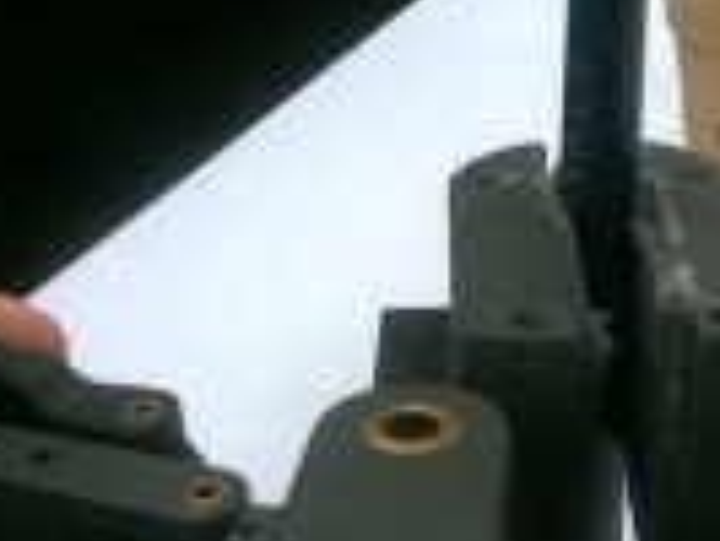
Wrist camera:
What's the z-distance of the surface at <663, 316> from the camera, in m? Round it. 0.08 m, roughly.
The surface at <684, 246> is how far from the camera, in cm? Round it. The depth is 9 cm.
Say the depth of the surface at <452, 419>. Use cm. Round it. Somewhere near 7 cm.
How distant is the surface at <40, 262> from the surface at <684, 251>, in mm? It's about 1157 mm.
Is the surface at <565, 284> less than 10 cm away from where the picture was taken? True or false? true
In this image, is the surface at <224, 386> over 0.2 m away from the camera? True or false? true
